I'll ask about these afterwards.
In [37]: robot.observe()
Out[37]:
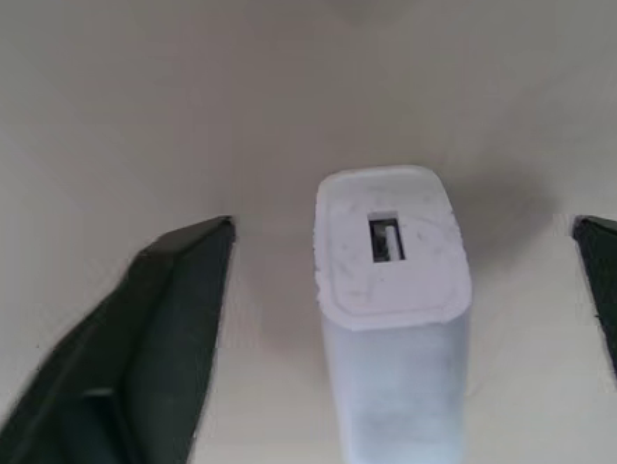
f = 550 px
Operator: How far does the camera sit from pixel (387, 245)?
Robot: 0.088 m.
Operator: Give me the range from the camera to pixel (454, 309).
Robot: 0.081 m.
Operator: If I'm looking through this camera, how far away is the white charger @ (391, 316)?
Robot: 0.082 m.
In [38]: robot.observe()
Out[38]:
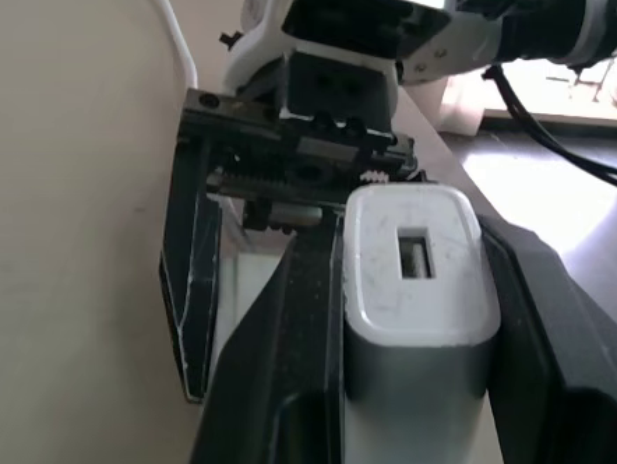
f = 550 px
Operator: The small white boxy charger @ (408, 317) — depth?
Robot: 0.074 m.
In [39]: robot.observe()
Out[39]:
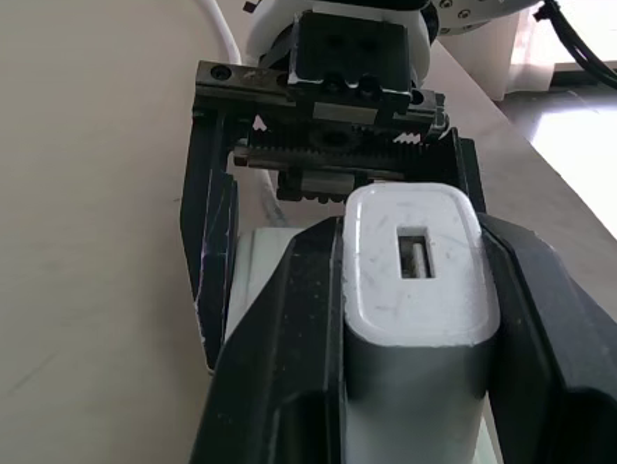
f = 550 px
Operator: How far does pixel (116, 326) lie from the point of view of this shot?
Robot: 0.173 m.
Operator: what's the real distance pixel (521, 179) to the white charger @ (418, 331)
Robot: 0.180 m.
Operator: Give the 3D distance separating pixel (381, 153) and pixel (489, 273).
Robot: 0.095 m.
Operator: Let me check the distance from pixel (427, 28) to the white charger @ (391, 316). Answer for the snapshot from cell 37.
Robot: 0.045 m.
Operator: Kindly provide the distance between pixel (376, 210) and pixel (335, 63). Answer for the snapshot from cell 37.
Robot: 0.025 m.
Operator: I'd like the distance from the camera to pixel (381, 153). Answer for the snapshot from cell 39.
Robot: 0.168 m.
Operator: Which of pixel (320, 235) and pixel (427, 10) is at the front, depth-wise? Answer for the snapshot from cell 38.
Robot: Pixel (320, 235).
